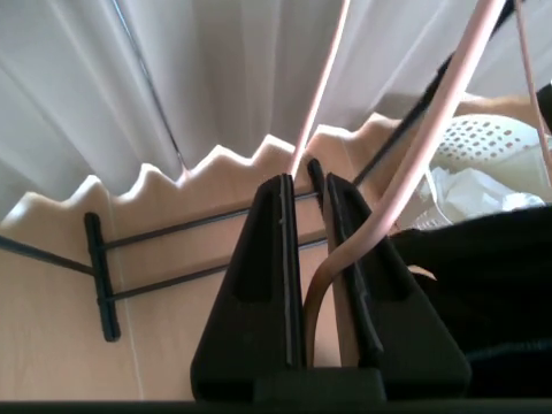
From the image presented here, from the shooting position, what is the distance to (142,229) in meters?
1.228

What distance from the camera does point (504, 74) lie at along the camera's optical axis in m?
1.269

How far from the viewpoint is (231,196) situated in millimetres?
1289

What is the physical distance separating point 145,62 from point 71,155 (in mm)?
483

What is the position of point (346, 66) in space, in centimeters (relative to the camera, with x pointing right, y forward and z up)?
(19.2, 102.8, 38.6)

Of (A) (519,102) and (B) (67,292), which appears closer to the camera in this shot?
(B) (67,292)

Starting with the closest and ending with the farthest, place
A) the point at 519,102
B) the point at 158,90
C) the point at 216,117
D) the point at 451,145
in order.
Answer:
the point at 158,90, the point at 216,117, the point at 451,145, the point at 519,102

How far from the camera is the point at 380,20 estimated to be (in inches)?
33.91

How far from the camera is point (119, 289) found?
1166 mm

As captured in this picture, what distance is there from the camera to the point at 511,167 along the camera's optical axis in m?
1.164

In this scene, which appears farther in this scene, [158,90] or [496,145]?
[496,145]

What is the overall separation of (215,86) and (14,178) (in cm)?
63.8

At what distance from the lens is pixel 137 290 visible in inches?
45.61

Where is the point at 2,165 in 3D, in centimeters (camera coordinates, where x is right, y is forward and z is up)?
(-69.6, 95.2, 10.7)

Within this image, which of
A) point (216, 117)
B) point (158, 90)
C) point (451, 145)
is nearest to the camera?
point (158, 90)

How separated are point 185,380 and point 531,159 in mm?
1209

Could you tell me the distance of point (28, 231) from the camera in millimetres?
1199

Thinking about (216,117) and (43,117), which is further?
(216,117)

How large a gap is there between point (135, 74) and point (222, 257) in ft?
2.193

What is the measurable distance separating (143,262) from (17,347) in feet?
1.387

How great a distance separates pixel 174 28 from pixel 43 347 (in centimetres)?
99.1

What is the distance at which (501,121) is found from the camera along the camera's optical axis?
109.8 cm

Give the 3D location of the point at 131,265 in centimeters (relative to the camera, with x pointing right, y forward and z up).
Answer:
(-45.8, 119.0, -18.4)
